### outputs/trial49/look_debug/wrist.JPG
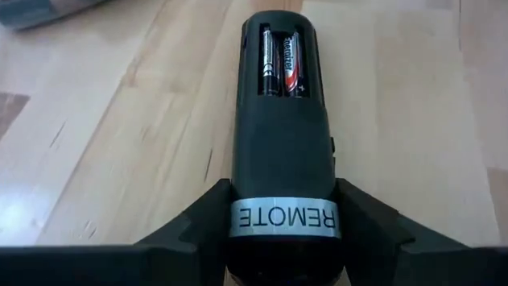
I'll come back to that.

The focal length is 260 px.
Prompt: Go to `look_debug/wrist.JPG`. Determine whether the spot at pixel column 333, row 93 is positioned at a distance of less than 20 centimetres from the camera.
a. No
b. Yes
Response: b

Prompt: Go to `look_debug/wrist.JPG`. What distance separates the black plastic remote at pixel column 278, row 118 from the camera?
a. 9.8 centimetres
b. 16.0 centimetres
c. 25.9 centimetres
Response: a

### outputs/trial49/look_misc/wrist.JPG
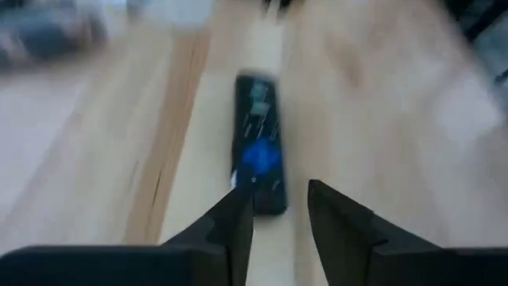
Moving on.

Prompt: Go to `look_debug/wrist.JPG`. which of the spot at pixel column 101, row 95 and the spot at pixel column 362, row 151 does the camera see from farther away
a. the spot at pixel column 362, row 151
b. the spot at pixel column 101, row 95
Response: b

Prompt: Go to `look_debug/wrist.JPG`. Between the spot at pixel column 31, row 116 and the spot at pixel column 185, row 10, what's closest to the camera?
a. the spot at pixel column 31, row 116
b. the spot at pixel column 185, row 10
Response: a

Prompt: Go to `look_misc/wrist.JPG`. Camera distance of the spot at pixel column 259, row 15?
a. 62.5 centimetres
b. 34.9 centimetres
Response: b

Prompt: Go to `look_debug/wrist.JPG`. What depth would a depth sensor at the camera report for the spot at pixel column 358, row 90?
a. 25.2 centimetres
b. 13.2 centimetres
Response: b

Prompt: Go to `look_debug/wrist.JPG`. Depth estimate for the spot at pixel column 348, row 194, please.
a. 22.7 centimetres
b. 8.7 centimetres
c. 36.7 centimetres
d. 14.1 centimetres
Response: b

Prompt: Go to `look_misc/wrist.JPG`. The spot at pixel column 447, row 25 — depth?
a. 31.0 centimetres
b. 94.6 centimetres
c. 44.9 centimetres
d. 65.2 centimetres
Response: c

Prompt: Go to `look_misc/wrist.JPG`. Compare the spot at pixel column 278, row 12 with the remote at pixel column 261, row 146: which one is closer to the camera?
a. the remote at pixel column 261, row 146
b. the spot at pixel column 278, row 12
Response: a

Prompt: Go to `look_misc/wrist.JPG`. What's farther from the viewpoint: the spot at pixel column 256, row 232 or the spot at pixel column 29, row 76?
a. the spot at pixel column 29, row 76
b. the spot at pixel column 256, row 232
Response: a

